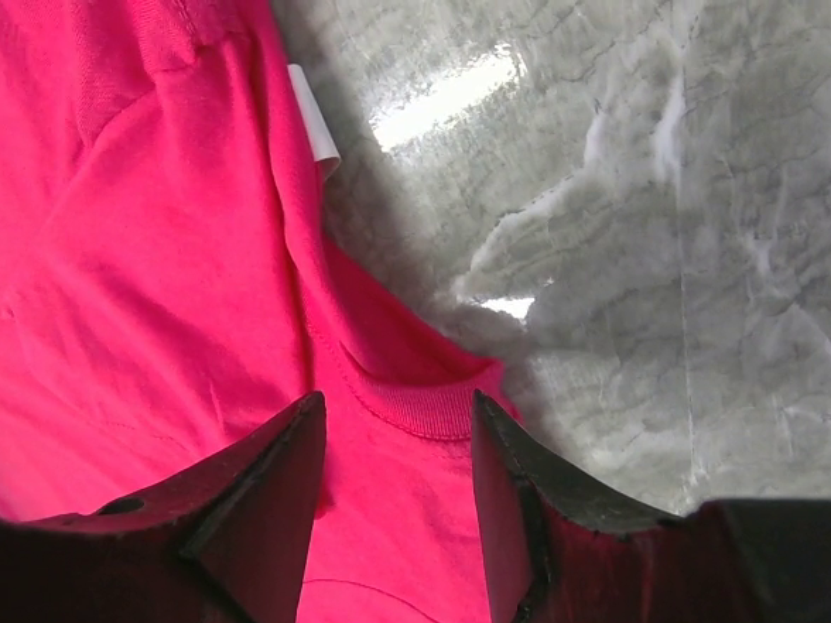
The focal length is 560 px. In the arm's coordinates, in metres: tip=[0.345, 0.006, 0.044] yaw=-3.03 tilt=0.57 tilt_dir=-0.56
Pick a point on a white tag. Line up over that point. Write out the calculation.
White tag: pixel (327, 156)
Going straight down, the gripper lands at: (428, 369)
Error right in the image ≈ -0.033 m
Error up in the image ≈ 0.058 m
Image right, in the arm's axes = (cos(yaw), sin(yaw)) = (cos(-3.03), sin(-3.03)) = (-0.994, -0.111)
Image up, in the arm's axes = (-sin(yaw), cos(yaw)) = (0.111, -0.994)
Move = error right · image right + error up · image up = -0.033 · (-0.994, -0.111) + 0.058 · (0.111, -0.994) = (0.039, -0.054) m
New position = tip + move = (0.345, 0.006) + (0.039, -0.054) = (0.384, -0.048) m
Length of the move = √(0.039² + (-0.054)²) = 0.067 m
Lined up to begin with (within 0.02 m)? 0.067 ≥ 0.02, so no
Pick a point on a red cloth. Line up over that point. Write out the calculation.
Red cloth: pixel (154, 293)
Going straight down, the gripper lands at: (428, 369)
Error right in the image ≈ -0.115 m
Error up in the image ≈ 0.001 m
Image right, in the arm's axes = (cos(yaw), sin(yaw)) = (cos(-3.03), sin(-3.03)) = (-0.994, -0.111)
Image up, in the arm's axes = (-sin(yaw), cos(yaw)) = (0.111, -0.994)
Move = error right · image right + error up · image up = -0.115 · (-0.994, -0.111) + 0.001 · (0.111, -0.994) = (0.114, 0.012) m
New position = tip + move = (0.345, 0.006) + (0.114, 0.012) = (0.459, 0.018) m
Length of the move = √(0.114² + 0.012²) = 0.115 m
Lined up to begin with (within 0.02 m)? 0.115 ≥ 0.02, so no
